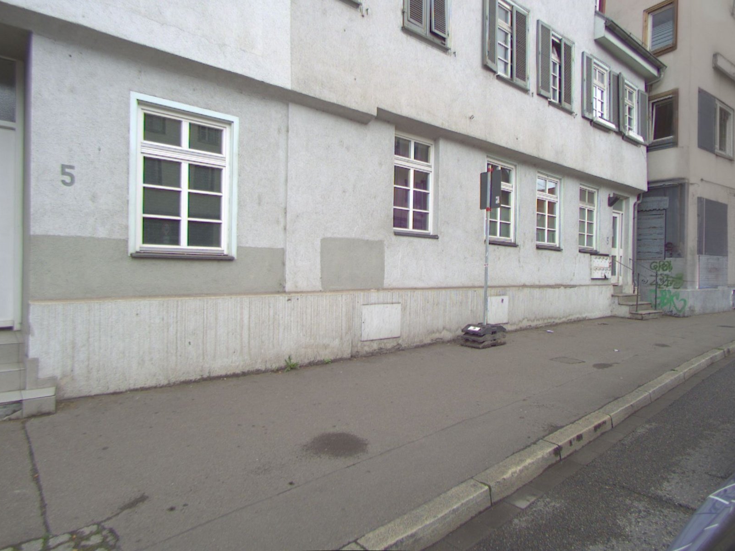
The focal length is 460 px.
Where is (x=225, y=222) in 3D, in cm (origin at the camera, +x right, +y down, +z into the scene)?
(-180, -64, 573)

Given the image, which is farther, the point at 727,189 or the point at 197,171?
the point at 727,189

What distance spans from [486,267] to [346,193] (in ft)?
12.2

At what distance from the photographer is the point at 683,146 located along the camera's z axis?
44.2 ft

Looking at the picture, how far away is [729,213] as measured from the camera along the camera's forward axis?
14.9 meters

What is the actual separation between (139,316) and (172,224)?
44.3 inches

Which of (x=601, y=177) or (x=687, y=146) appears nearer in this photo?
(x=601, y=177)

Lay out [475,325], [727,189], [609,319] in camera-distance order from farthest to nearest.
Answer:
[727,189]
[609,319]
[475,325]

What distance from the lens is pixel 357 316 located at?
6.85m

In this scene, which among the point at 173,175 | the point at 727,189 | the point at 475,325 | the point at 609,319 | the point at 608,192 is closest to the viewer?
the point at 173,175

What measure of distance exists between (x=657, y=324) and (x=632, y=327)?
93 cm

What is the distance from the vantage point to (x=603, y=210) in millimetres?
12602

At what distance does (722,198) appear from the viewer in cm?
1440

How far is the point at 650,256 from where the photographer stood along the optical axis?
14371 mm

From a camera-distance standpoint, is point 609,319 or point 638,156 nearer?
point 609,319

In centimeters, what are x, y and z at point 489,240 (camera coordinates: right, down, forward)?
(245, -68, 922)

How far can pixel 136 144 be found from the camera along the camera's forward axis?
16.4 feet

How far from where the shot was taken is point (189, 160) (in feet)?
17.7

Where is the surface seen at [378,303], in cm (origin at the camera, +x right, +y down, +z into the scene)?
(17, 43, 712)

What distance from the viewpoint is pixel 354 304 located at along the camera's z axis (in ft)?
22.4

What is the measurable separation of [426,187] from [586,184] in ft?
20.3

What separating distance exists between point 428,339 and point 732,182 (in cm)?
1273

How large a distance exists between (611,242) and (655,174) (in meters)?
3.04
